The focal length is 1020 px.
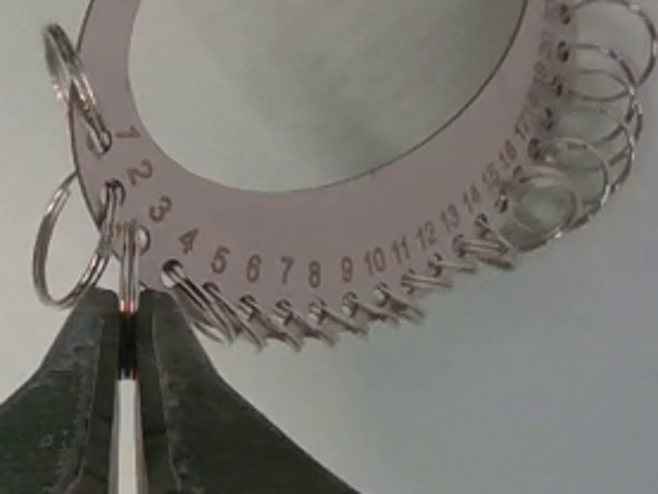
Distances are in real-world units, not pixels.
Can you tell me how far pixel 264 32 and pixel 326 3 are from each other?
0.01m

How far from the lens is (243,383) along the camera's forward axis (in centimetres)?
22.1

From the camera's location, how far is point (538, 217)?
0.763 ft

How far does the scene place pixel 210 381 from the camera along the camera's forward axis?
110mm

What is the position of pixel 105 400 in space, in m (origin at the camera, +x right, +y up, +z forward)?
(-0.023, -0.016, 0.102)

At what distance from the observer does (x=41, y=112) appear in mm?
211

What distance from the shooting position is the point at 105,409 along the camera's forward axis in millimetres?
99

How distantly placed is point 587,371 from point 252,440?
15.5 centimetres

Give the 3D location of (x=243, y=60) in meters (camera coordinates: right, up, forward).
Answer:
(-0.019, 0.040, 0.219)

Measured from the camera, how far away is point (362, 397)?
8.90 inches

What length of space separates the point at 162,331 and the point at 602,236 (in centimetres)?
13.6

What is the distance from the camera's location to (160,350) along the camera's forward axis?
119mm

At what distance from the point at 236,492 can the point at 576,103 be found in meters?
0.17

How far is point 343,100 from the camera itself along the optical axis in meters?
0.22

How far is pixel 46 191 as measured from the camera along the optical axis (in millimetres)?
211

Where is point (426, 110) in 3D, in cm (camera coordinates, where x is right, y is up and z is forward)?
(2.0, 3.0, 22.8)

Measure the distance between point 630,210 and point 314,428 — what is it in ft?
0.27
